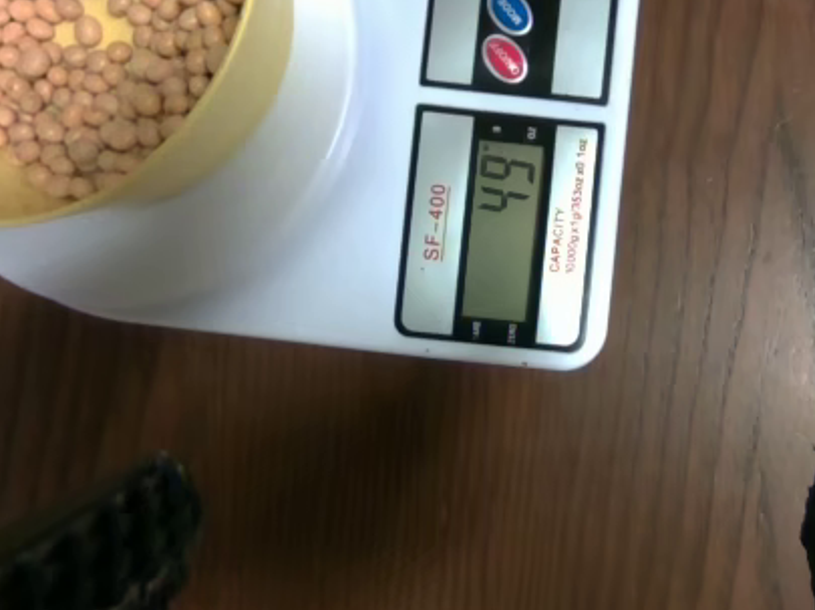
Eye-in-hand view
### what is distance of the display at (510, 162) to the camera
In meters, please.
I'd say 0.20 m.

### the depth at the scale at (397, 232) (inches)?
About 8 in.

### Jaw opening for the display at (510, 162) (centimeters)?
About 2 cm, judging by the image.

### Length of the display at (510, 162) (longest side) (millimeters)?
Somewhere around 52 mm.

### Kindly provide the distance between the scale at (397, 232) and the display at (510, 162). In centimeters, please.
Just about 4 cm.

